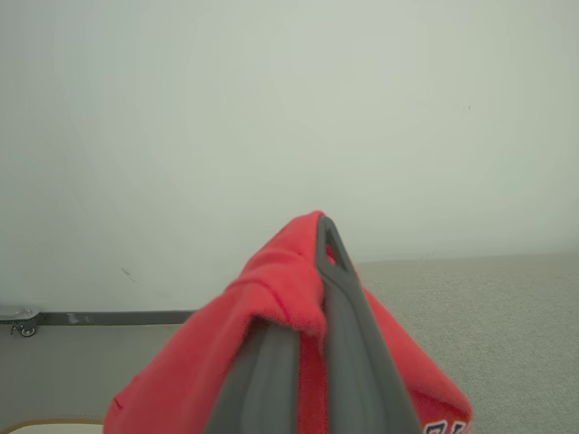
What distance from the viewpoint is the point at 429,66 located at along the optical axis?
64.1cm

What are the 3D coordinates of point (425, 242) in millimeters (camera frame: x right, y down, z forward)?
(360, 66, 792)

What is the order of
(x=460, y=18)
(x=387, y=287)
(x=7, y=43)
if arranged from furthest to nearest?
(x=7, y=43) > (x=460, y=18) > (x=387, y=287)

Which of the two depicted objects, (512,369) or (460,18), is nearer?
(512,369)

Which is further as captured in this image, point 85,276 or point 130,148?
point 85,276

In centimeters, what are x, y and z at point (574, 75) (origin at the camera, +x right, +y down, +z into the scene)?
(60.1, -30.0, 62.7)

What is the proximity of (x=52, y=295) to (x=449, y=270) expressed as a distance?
106.8cm

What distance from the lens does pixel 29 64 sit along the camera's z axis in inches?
27.48

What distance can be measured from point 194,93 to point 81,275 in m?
0.614

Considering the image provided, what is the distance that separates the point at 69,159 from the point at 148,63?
12.29 inches

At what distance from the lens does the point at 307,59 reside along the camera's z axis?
0.654 meters

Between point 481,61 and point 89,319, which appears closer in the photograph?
point 481,61

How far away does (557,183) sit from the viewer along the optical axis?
713 millimetres

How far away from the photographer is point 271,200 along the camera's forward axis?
0.777 metres

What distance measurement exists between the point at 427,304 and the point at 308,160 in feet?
1.433

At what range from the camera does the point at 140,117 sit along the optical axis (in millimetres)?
725

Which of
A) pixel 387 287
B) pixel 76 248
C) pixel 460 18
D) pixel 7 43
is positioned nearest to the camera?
pixel 387 287

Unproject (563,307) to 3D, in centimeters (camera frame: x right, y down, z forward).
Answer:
(35.7, 11.7, 36.9)

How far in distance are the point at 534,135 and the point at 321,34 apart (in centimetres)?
52.2

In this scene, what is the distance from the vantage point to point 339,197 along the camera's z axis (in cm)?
76.2

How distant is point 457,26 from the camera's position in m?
0.611

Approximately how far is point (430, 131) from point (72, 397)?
104.3 centimetres

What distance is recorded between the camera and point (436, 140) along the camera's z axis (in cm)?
69.6
